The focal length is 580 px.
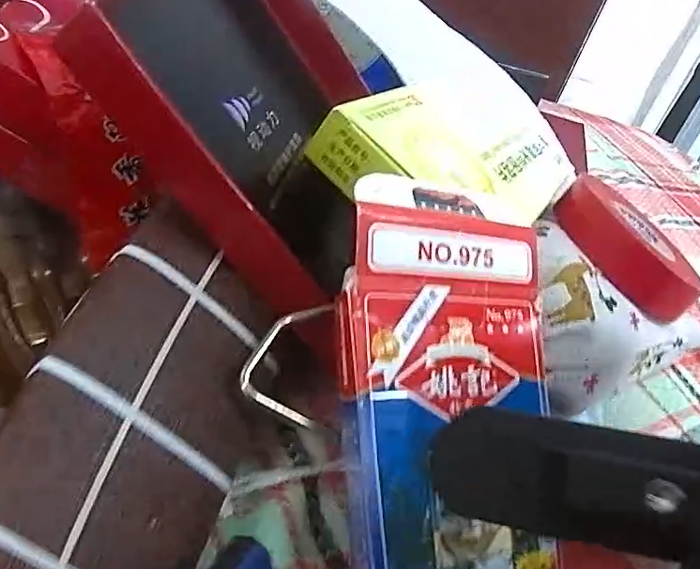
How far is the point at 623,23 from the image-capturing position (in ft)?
1.92

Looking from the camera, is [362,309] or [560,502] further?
[362,309]

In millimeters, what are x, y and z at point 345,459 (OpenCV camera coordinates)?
(-2, 43, 139)

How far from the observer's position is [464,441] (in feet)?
0.29

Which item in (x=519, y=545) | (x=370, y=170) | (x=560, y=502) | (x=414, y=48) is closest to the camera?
(x=560, y=502)

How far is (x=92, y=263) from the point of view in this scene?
0.17m

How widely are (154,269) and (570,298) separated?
0.13 m

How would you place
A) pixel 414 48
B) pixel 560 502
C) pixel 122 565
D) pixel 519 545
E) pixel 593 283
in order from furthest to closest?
pixel 414 48, pixel 593 283, pixel 519 545, pixel 122 565, pixel 560 502

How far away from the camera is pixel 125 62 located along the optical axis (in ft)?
0.40

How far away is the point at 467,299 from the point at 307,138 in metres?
0.09

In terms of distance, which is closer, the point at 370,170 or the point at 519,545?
the point at 519,545

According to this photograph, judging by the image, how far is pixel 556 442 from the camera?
7.9 cm

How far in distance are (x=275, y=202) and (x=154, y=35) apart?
0.07 m

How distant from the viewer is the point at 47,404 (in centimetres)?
11.6

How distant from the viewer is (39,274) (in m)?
0.16

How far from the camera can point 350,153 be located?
16.3 cm

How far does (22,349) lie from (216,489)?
0.238 ft

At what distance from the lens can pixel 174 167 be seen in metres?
0.14

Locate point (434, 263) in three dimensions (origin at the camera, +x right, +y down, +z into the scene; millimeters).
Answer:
(21, -5, 146)

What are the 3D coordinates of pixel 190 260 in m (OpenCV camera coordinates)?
(-0.045, -0.008, 0.157)

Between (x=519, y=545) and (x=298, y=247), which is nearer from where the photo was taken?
(x=519, y=545)

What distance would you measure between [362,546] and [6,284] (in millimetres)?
127
